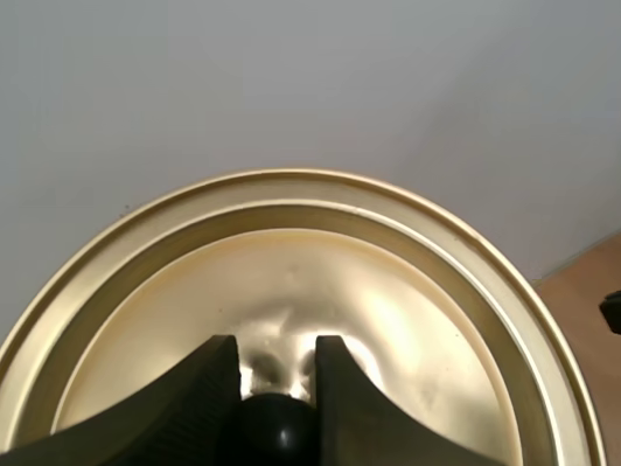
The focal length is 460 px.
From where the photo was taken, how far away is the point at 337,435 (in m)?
0.067

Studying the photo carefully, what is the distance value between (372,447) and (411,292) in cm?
8.6

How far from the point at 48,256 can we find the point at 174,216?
0.454ft

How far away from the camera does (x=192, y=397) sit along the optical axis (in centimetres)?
9.0

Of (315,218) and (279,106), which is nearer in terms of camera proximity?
(315,218)

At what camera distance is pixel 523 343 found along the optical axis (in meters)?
0.127

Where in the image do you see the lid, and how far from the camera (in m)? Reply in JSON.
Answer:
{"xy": [411, 300], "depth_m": 0.143}

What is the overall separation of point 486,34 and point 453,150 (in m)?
0.084

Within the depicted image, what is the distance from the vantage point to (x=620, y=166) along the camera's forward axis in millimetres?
488

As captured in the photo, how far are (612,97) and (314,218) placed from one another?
0.394 m

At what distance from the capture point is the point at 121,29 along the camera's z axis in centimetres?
20.0

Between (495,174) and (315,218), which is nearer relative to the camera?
(315,218)

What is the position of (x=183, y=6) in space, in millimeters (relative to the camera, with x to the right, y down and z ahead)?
(-57, -102, 206)

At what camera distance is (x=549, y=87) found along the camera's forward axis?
0.355 metres

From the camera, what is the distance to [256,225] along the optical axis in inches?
5.92

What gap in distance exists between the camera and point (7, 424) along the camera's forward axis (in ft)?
0.405

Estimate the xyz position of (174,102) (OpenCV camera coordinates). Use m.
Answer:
(-0.067, -0.065, 0.228)

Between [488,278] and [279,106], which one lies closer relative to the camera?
[488,278]
